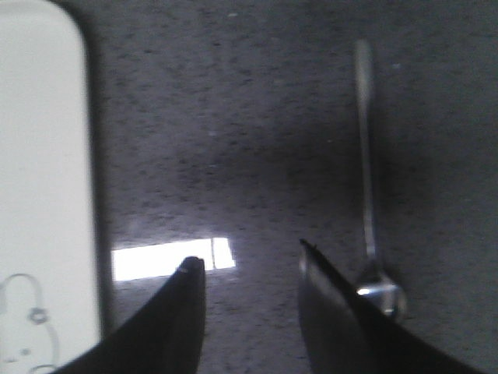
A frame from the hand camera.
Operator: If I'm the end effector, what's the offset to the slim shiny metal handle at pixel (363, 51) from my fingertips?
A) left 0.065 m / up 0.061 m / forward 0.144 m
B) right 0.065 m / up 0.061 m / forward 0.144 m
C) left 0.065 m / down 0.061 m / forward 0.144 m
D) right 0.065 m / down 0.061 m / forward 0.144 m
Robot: B) right 0.065 m / up 0.061 m / forward 0.144 m
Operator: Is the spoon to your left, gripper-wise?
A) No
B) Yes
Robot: A) No
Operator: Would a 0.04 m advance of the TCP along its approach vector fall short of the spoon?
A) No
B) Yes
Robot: B) Yes
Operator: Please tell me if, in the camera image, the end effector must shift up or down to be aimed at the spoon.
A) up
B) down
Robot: B) down
